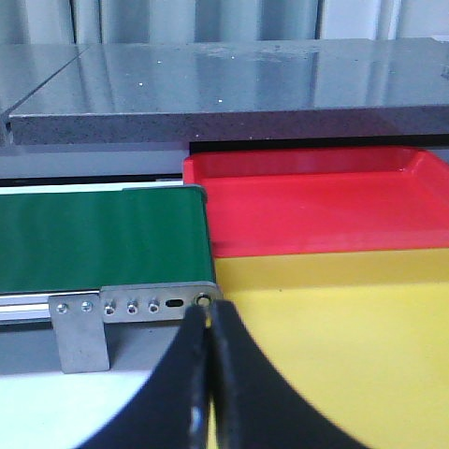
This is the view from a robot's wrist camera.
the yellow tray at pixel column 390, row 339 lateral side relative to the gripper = Right
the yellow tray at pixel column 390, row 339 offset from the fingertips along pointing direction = 19.9 centimetres
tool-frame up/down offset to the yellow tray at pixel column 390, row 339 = 14.1 centimetres down
